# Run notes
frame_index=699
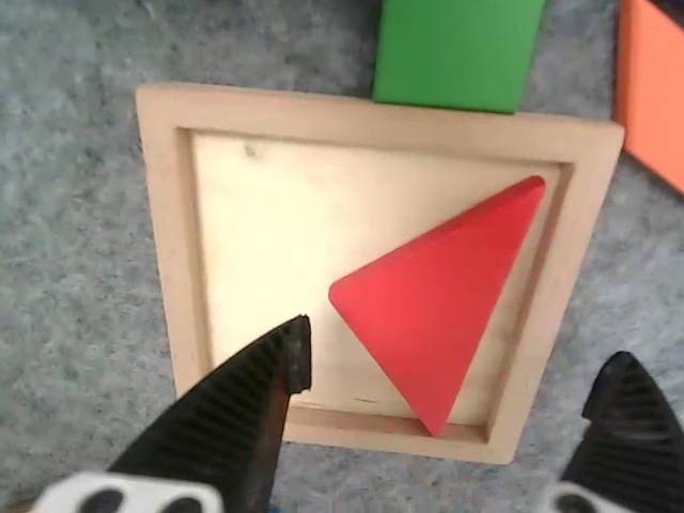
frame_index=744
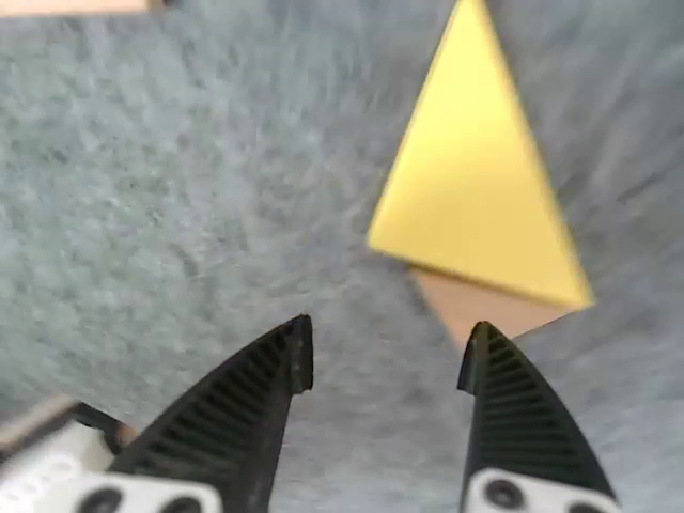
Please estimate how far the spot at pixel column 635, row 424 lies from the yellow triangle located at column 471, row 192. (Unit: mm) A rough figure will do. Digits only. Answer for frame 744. 114
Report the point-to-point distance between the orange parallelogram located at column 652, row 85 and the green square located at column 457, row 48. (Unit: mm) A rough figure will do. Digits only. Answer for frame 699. 46
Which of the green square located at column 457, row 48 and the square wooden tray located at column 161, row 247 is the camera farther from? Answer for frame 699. square wooden tray
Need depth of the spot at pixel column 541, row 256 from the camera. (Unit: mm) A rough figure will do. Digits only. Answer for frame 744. 138
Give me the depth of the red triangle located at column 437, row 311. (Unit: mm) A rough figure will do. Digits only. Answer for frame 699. 145
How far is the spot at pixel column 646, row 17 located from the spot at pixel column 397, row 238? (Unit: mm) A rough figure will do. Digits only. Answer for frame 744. 81
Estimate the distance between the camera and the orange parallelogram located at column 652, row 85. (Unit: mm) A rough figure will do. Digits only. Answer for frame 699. 113
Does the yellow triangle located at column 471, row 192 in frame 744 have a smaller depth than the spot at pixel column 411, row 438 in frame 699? yes
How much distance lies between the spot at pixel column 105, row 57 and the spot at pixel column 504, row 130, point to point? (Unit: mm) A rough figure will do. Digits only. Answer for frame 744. 105
